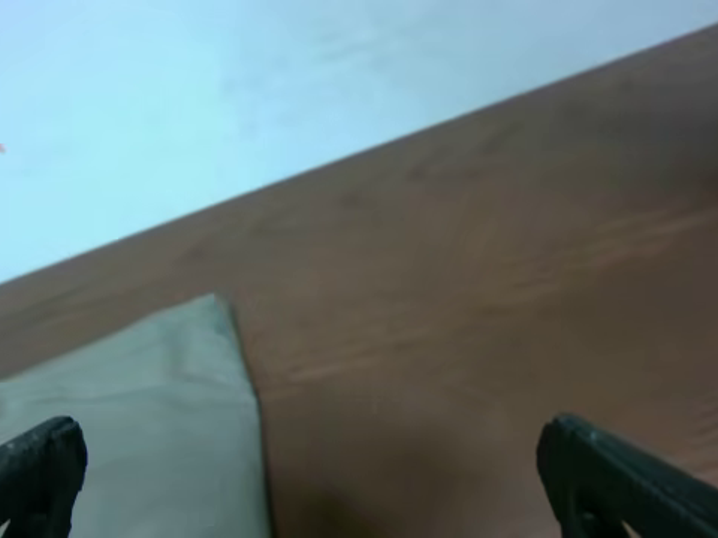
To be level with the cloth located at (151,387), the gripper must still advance 26.7 centimetres.
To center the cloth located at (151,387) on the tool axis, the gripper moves 14.2 centimetres to the left and 21.0 centimetres down.
